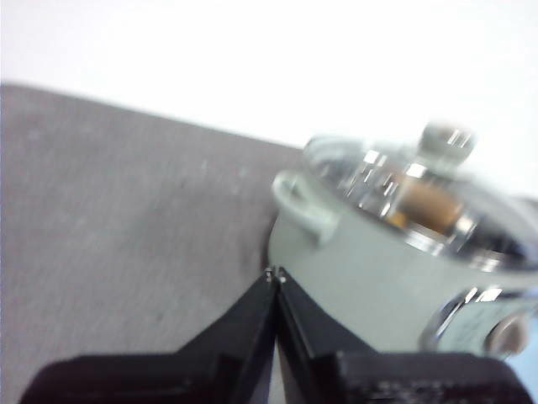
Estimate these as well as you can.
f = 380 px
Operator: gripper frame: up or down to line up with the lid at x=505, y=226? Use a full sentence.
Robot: For pointing at the lid at x=505, y=226, the required vertical shift in the gripper frame is down.
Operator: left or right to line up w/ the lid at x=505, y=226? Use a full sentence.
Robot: With respect to the fingers, the lid at x=505, y=226 is located on the right.
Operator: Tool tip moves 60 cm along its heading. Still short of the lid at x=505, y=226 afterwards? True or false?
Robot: False
